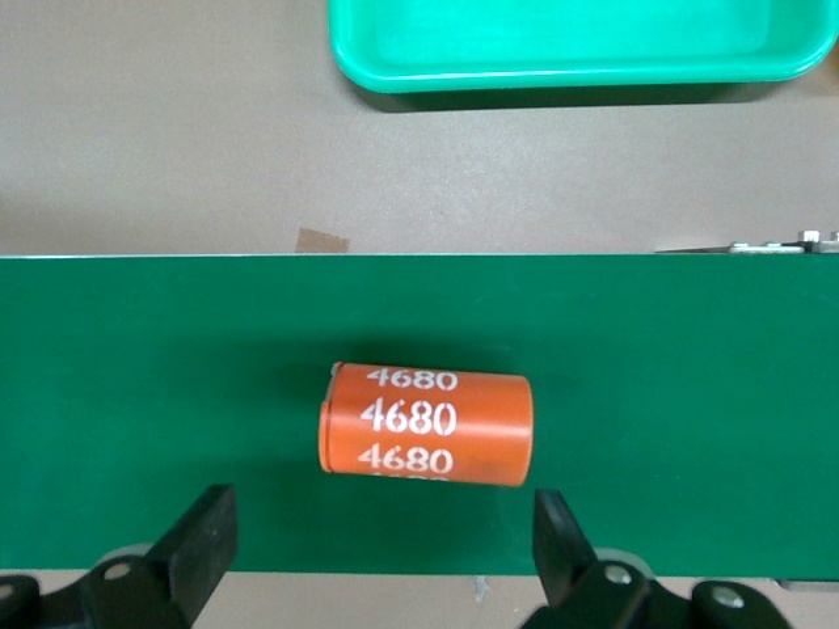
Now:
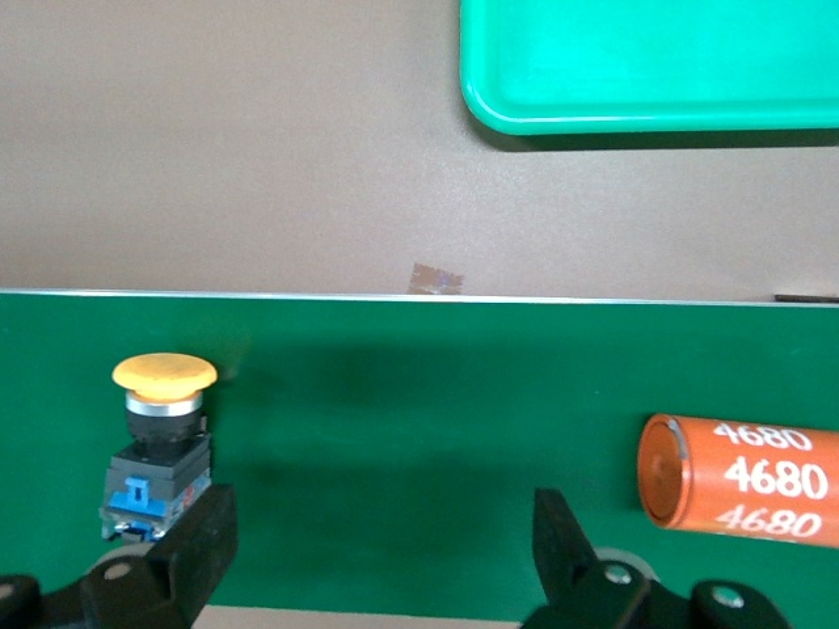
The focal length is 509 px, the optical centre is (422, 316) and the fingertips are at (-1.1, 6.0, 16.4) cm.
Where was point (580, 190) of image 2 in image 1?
[461, 150]
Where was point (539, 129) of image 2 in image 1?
[409, 87]
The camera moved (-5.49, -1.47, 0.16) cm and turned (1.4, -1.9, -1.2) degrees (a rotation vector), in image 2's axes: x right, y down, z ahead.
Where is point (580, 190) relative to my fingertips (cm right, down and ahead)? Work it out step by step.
Match in image 1: (461, 150)
Lens distortion: small
Corrected for the turn = (461, 150) rotated by (-1.4, 1.9, 1.2) degrees = (481, 164)
Shift in x = 481 - 580 = -99 px
Pixels from centre = 481 - 422 = 59 px
Depth = (focal length * move right - pixels from centre * move ahead) / shift = (509 * (-5.49) - 59 * 0.16) / (-99) = (-2794.41 - 9.44) / (-99) = -2803.85 / (-99) = 28.3 cm
Right of the camera = (x - centre x) * depth / focal length = (580 - 422) * 28.3 / 509 = 8.8 cm
Down from the camera = (y - centre y) * depth / focal length = (190 - 316) * 28.3 / 509 = -7.0 cm
From the fingertips = (right, down, depth) - fingertips = (8.8, -7.0, 28.3) - (-1.1, 6.0, 16.4) = (9.9, -13.0, 11.9) cm
Is that point where the fingertips would close? no
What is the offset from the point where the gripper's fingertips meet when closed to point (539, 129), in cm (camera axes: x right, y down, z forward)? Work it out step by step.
Match in image 1: (409, 87)
Lens distortion: small
Corrected for the turn = (409, 87) rotated by (-1.4, 1.9, 1.2) degrees = (431, 102)
Shift in x = 431 - 539 = -108 px
Pixels from centre = 431 - 422 = 9 px
Depth = (focal length * move right - pixels from centre * move ahead) / shift = (509 * (-5.49) - 9 * 0.16) / (-108) = (-2794.41 - 1.44) / (-108) = -2795.85 / (-108) = 25.9 cm
Right of the camera = (x - centre x) * depth / focal length = (539 - 422) * 25.9 / 509 = 6.0 cm
Down from the camera = (y - centre y) * depth / focal length = (129 - 316) * 25.9 / 509 = -9.5 cm
From the fingertips = (right, down, depth) - fingertips = (6.0, -9.5, 25.9) - (-1.1, 6.0, 16.4) = (7.1, -15.5, 9.5) cm
Is that point where the fingertips would close? no
